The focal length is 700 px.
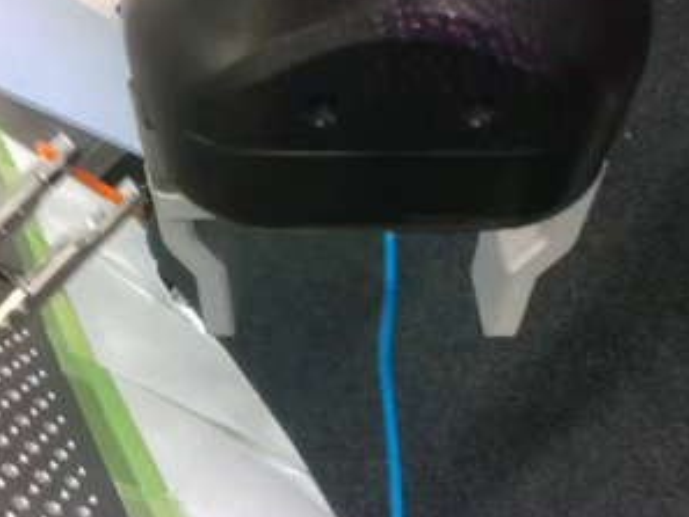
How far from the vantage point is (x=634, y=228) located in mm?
705

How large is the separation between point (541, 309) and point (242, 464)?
34.0cm

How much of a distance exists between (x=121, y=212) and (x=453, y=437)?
555mm

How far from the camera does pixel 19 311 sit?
20.2 centimetres

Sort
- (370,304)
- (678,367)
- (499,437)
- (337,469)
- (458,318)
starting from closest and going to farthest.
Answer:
(678,367) < (499,437) < (337,469) < (458,318) < (370,304)

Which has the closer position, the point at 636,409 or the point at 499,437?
the point at 636,409

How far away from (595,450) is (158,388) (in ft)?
1.243

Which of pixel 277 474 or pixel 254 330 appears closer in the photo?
pixel 277 474

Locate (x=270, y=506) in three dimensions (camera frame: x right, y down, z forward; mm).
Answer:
(-60, 201, 562)

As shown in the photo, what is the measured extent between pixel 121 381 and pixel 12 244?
0.148 m

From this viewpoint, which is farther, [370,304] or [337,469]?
[370,304]

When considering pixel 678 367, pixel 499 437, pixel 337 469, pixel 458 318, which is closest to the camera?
pixel 678 367

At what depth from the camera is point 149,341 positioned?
0.652 metres

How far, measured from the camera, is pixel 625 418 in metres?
0.624

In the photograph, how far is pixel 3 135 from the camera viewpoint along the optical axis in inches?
30.27

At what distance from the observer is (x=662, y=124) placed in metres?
0.745

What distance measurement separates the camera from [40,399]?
0.407 metres

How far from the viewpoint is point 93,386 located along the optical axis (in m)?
0.472

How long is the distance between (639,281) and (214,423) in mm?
412

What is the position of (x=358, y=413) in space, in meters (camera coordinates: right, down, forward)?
(0.015, 0.167, 0.755)

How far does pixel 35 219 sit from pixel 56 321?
0.175m

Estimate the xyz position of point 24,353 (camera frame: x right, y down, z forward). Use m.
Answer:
(-0.201, 0.060, 0.432)

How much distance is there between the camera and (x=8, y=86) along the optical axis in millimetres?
787
